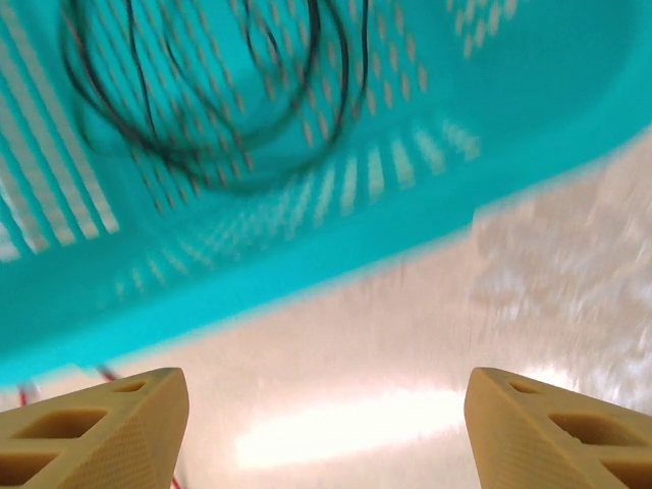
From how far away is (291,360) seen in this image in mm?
241

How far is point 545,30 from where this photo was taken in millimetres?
115

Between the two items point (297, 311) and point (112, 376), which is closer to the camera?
point (297, 311)

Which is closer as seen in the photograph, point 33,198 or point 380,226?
point 380,226

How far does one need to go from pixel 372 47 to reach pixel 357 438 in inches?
8.62

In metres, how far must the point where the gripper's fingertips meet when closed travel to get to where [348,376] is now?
0.150

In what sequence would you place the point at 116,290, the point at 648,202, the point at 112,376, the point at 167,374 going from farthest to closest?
the point at 112,376 > the point at 648,202 > the point at 116,290 > the point at 167,374

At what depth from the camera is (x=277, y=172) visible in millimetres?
215

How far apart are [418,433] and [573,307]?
0.364 feet

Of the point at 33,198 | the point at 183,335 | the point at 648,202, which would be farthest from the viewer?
the point at 33,198

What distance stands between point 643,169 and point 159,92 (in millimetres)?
247

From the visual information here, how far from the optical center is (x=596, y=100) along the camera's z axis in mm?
95

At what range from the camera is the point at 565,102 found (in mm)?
100

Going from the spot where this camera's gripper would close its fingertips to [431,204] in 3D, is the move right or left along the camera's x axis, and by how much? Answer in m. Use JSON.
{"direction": "right", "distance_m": 0.028}

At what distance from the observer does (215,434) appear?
263 millimetres

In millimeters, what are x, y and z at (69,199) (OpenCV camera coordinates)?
(-155, -26, 243)

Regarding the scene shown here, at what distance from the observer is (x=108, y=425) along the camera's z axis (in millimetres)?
66

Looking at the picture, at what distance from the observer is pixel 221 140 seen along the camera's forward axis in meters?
0.218

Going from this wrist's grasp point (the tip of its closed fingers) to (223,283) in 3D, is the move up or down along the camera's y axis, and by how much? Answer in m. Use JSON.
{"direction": "up", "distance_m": 0.021}

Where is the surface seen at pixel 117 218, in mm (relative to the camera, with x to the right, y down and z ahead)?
(-124, -14, 240)

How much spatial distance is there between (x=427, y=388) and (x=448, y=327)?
3.9 centimetres

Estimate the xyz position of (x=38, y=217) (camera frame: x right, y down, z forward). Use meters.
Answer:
(-0.177, -0.015, 0.247)

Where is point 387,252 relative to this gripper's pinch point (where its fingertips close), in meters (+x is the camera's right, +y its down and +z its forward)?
(0.017, -0.031, 0.018)

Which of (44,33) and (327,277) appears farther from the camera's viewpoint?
(44,33)

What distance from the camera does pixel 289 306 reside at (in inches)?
9.25

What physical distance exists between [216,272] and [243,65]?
0.430ft

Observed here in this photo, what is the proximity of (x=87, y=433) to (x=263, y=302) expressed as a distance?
0.063m
